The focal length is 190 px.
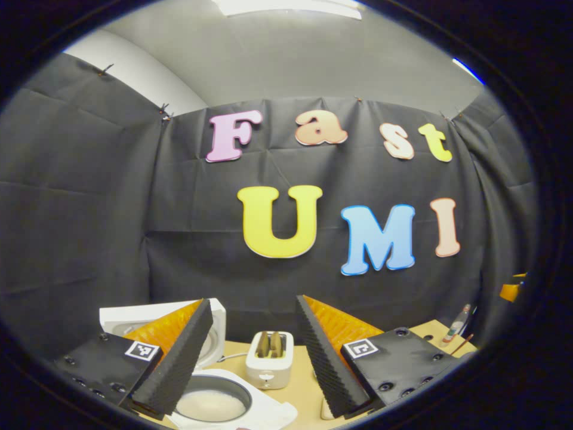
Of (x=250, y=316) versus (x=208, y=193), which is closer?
(x=250, y=316)

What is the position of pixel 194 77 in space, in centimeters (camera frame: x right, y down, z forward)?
(-112.7, -218.6, 173.7)

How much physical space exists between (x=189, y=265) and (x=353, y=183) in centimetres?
85.0

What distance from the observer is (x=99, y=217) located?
512mm

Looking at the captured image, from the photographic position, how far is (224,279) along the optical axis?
2.471ft

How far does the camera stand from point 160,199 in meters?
0.812

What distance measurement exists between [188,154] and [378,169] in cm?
97.2

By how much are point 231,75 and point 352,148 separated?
7.204ft

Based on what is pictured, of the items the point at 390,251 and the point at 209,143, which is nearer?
the point at 390,251

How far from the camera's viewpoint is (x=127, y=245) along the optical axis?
647mm

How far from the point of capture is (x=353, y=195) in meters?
0.793

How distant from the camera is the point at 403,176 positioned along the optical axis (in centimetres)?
77.8

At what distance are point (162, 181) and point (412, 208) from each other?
1.247 meters

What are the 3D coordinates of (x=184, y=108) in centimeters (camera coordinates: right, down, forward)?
(-119.1, -154.1, 176.8)

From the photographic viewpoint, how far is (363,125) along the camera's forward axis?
842 mm

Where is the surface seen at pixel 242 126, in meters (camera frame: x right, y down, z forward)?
(-0.215, -0.540, 0.903)

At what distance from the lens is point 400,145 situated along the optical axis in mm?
798

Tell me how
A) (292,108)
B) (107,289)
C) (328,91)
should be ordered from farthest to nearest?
(328,91) → (292,108) → (107,289)

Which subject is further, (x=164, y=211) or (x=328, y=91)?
(x=328, y=91)

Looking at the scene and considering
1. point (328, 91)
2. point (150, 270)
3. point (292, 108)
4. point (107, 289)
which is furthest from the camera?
point (328, 91)

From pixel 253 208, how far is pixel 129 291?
2.499 ft

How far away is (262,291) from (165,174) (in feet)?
2.753

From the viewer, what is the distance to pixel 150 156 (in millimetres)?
819
